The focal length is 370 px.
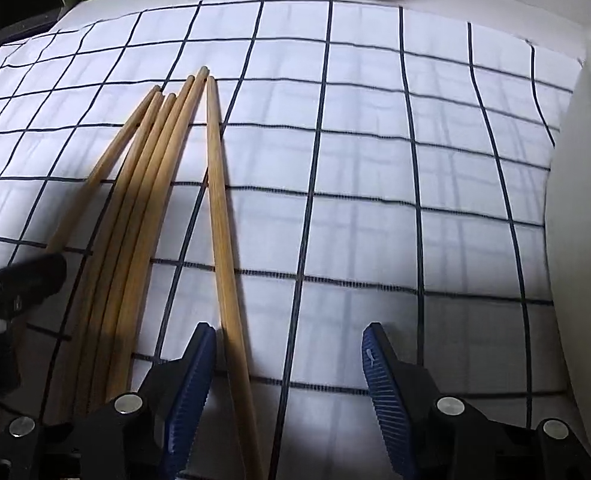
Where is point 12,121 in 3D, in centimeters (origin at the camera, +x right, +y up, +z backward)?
(-19.5, 8.4, -19.0)

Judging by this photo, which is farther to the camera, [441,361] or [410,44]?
[410,44]

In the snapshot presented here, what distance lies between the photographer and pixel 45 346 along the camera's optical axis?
0.12 m

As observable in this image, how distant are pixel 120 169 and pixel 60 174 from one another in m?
0.04

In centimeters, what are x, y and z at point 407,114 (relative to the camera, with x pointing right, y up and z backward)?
(5.9, 6.6, -17.9)

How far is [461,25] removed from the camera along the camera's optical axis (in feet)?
0.64

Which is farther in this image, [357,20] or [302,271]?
[357,20]

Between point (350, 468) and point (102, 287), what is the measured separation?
4.49 inches

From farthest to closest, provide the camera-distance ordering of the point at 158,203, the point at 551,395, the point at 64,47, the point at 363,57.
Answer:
the point at 64,47 → the point at 363,57 → the point at 158,203 → the point at 551,395

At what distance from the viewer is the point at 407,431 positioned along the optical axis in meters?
0.07

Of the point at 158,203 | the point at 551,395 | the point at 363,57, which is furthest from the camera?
the point at 363,57

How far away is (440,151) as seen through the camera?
16.6cm

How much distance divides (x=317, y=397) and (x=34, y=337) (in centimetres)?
11.8

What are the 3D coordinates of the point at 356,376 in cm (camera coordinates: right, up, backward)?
(2.1, -4.6, -11.8)

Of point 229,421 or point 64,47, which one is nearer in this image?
point 229,421

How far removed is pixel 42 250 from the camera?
0.470 ft

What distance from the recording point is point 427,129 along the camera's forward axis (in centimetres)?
17.4

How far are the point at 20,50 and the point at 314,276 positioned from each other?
32.5 centimetres

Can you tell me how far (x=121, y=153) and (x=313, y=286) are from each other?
119mm

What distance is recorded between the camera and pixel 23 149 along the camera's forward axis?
177mm

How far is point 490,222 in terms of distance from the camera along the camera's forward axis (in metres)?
0.15

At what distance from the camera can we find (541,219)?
0.15 m

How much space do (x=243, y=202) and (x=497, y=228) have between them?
0.365 ft
